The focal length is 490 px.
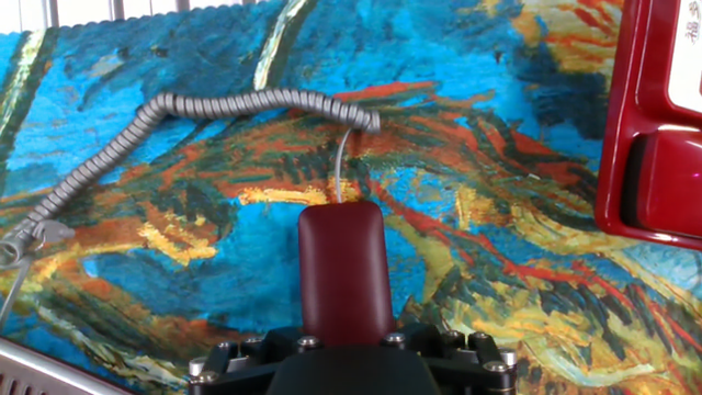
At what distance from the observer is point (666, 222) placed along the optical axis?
0.725 feet

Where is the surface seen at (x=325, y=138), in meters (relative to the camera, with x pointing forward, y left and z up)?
(0.293, 0.018, 0.039)

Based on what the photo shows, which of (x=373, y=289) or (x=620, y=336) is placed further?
(x=620, y=336)

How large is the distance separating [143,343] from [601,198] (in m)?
0.262

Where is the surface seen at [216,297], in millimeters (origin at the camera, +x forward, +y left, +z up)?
(289, 81, -54)

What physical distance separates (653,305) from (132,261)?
0.996 ft

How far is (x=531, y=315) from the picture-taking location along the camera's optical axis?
0.946 feet

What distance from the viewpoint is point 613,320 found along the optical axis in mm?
285

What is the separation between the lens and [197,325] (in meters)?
0.288

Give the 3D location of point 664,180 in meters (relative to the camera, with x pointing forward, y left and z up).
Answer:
(0.220, -0.137, 0.011)

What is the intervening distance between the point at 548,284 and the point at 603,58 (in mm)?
137

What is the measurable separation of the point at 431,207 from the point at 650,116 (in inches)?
4.68

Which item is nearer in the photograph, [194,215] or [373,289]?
[373,289]

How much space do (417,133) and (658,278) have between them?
0.163 m

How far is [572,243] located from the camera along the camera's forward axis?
0.288 m

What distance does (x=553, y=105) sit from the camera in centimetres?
29.3

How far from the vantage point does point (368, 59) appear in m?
0.295

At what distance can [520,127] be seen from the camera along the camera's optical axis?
0.293 m

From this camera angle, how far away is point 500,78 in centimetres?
29.4

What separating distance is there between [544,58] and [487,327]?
0.531 ft

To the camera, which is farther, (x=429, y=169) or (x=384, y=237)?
(x=429, y=169)
